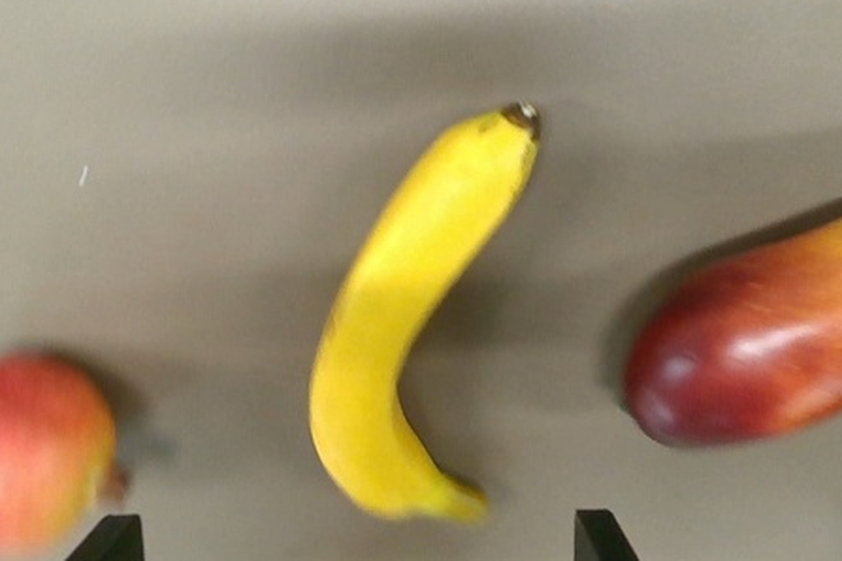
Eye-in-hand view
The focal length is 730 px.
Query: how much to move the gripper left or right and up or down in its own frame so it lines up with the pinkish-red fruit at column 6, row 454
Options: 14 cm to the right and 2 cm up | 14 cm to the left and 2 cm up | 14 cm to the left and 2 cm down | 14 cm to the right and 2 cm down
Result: 14 cm to the left and 2 cm down
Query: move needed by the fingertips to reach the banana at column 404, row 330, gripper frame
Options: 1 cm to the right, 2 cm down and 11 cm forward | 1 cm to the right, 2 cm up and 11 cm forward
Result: 1 cm to the right, 2 cm up and 11 cm forward
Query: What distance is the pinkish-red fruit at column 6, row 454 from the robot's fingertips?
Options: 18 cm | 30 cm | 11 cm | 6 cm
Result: 18 cm
